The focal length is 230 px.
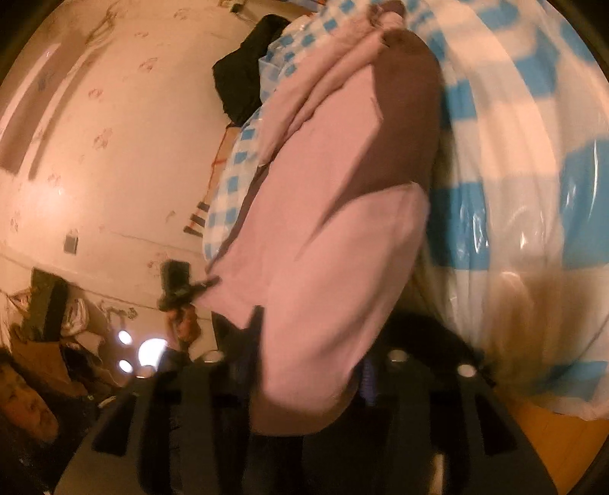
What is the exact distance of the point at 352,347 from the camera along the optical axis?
0.265ft

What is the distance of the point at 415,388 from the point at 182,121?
1.258 meters

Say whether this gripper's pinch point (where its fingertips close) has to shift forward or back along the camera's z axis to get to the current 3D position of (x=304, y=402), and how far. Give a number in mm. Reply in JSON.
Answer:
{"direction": "back", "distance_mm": 48}

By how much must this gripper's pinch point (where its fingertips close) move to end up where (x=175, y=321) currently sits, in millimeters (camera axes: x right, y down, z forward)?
(-320, 126, 366)

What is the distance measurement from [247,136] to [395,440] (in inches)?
35.61

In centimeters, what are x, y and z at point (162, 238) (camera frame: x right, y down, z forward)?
(-62.9, -7.0, 89.7)

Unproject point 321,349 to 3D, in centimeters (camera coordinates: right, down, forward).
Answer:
(0.6, 3.3, 7.8)

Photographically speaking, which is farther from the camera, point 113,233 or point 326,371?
point 113,233

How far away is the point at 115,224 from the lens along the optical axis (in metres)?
0.775

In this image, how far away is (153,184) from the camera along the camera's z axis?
86.1 cm

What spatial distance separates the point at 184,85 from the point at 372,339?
1.373 metres

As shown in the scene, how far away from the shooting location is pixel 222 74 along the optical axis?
0.820 m

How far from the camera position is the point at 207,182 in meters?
0.985

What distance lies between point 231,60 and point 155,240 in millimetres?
920

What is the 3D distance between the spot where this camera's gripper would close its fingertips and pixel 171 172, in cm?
106.8

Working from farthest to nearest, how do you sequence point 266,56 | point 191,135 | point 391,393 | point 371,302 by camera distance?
point 191,135, point 266,56, point 371,302, point 391,393

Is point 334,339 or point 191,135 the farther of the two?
point 191,135

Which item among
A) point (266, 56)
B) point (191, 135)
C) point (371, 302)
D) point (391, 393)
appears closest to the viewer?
point (391, 393)

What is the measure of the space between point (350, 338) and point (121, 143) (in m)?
1.236

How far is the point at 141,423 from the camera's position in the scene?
4.1 centimetres

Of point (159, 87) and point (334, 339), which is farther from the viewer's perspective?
point (159, 87)

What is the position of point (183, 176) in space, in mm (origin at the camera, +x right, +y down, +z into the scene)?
(-559, -361, 930)

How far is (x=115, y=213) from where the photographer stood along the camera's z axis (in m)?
0.773

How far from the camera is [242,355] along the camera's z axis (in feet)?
0.266

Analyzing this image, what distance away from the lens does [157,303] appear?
0.885 meters

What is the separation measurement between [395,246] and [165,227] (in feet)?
3.464

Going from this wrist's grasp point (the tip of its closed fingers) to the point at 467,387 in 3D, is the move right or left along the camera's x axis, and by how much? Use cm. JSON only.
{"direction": "right", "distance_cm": 5.2}
